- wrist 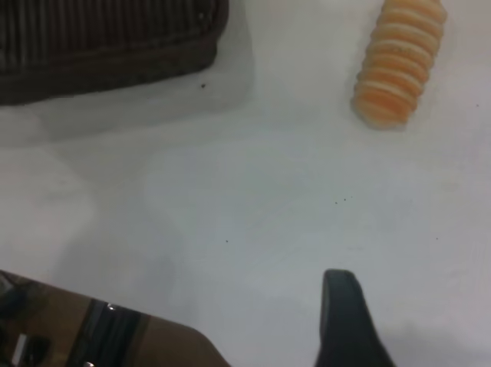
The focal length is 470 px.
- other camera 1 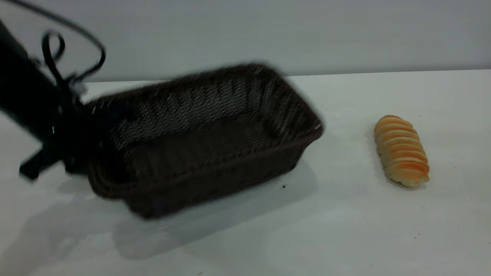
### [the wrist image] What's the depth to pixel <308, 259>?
17.4 inches

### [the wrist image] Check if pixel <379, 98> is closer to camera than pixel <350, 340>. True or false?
false

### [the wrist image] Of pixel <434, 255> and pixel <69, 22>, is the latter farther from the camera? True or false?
true

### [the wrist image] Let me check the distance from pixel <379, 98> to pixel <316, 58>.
3.9 inches

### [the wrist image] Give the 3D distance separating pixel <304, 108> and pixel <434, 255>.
7.5 inches

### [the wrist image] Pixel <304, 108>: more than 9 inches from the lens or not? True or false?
true

